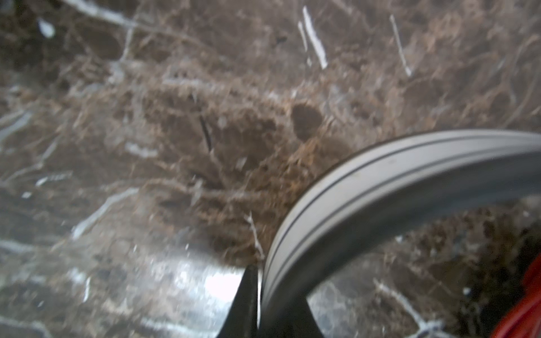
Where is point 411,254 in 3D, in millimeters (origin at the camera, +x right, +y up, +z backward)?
(81, -45, -106)

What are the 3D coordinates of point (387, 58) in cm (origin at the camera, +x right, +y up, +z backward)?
(5.8, 5.0, -9.2)

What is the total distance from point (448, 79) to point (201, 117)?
0.406ft

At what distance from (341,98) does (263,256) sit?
0.09 meters

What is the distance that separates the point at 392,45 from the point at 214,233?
4.90 inches

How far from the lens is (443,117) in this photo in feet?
0.32

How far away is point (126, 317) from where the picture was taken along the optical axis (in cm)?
10.4

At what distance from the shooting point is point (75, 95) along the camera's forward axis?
8.8cm

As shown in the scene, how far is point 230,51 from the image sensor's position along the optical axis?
3.47 inches

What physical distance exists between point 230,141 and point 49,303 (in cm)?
12.7

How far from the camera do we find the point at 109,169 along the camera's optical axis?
3.66 inches

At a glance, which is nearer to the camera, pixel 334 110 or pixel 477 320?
pixel 334 110

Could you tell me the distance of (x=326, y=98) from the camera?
3.66 inches

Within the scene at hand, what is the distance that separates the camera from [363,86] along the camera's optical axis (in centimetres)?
9.3

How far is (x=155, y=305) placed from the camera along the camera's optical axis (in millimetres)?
103

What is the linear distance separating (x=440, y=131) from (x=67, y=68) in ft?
0.60

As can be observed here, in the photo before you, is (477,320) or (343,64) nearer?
(343,64)

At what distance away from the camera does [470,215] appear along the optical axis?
10.5 centimetres

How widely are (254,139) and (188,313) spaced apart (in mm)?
97

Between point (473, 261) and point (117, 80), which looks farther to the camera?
point (473, 261)

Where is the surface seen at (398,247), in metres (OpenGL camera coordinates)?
(0.073, -0.041, -0.105)
